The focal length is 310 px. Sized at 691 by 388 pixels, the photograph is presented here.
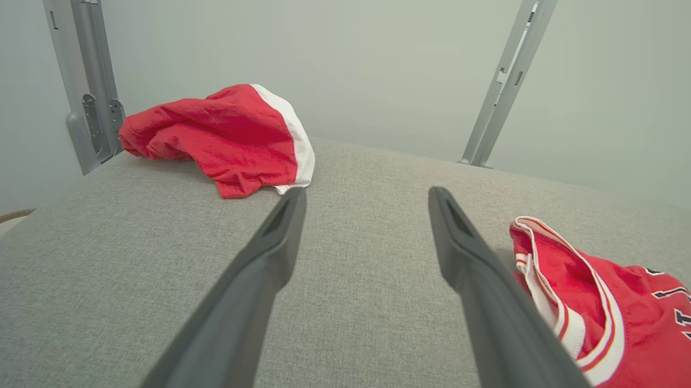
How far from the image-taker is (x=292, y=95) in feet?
2.593

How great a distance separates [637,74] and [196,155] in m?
1.001

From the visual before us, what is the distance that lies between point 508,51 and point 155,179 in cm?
77.6

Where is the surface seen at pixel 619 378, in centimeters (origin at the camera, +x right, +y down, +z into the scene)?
(19.7, 13.4, 20.9)

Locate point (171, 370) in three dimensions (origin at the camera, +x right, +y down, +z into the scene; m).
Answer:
(-0.030, 0.031, 0.055)

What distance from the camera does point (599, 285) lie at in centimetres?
25.4

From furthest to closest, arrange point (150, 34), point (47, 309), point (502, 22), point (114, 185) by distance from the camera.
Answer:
point (150, 34) → point (502, 22) → point (114, 185) → point (47, 309)

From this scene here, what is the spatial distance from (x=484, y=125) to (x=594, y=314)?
662 mm

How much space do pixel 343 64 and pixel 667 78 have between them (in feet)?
2.693

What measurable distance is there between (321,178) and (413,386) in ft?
0.837

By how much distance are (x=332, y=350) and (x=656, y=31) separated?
0.989 m

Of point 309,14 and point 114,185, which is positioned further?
point 309,14

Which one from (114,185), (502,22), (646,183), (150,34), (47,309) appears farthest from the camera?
(646,183)

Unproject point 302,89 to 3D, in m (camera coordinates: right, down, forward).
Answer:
(-0.112, -0.270, 0.782)

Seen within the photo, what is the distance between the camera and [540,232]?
296mm

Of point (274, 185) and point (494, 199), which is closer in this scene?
point (274, 185)

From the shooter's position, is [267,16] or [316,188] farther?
[267,16]

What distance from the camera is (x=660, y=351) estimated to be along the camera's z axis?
224 millimetres

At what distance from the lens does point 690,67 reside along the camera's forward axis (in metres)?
0.676

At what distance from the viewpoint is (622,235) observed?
40.5 cm

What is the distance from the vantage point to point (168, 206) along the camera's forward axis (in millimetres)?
325

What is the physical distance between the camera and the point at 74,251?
0.268 meters

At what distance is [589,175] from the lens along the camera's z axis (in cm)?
86.2
